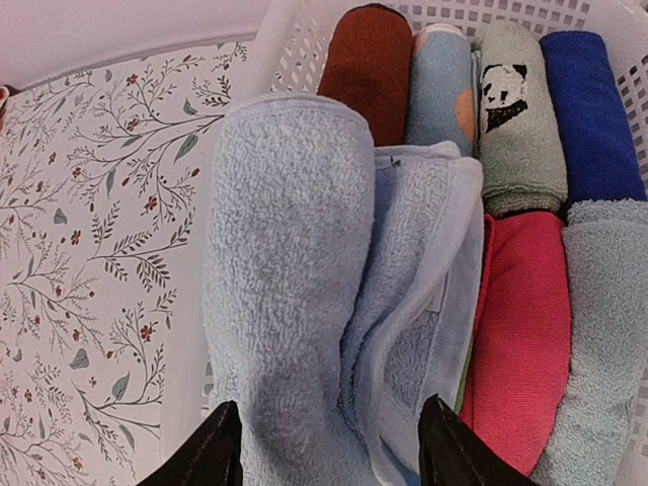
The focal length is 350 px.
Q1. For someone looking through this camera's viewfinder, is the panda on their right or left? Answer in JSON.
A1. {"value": "right"}

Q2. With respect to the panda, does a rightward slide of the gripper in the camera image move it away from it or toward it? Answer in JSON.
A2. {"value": "toward it"}

